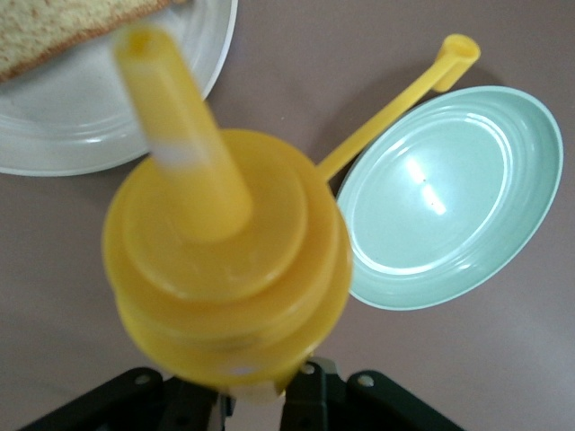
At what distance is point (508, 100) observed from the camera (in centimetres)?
24.0

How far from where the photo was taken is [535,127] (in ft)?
0.847

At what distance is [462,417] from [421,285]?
0.358 meters

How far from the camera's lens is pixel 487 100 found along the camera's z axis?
24.1 centimetres

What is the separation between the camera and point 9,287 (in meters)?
0.243

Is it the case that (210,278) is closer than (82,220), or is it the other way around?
(210,278)

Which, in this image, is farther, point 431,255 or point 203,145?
point 431,255

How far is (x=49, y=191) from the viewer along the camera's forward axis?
0.710 ft

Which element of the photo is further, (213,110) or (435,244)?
(435,244)

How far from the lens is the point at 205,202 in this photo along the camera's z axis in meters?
0.085

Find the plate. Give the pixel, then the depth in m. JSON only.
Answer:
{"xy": [109, 126], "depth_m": 0.197}

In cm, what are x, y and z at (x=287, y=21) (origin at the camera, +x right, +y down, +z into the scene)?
(-0.2, -11.3, 20.0)

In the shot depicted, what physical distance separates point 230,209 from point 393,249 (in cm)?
24.5

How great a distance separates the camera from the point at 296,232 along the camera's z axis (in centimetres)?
8.9

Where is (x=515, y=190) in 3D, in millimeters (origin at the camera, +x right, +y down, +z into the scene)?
(196, -23, 300)

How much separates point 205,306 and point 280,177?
3.9 centimetres

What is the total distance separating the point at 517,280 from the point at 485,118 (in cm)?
22.3

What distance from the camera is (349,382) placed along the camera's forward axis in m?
0.113

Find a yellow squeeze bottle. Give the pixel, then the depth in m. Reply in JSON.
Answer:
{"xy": [225, 270], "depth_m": 0.082}
